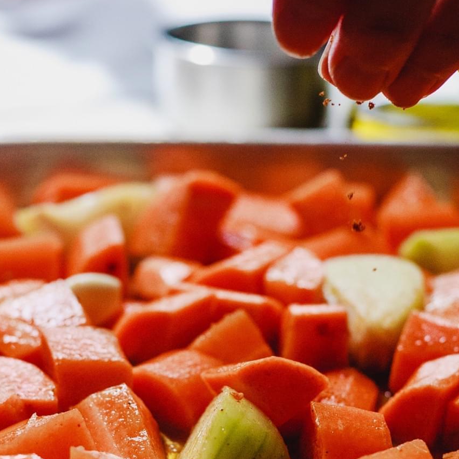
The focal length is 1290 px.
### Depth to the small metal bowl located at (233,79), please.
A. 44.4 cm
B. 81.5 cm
A

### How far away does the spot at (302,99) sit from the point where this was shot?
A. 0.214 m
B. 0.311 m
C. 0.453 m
C

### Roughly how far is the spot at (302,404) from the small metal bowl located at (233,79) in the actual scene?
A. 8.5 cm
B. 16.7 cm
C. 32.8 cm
B

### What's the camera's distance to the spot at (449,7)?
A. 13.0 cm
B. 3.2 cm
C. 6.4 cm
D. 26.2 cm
D

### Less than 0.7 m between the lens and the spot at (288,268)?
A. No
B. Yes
B

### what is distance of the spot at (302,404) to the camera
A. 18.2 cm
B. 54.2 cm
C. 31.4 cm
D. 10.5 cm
C

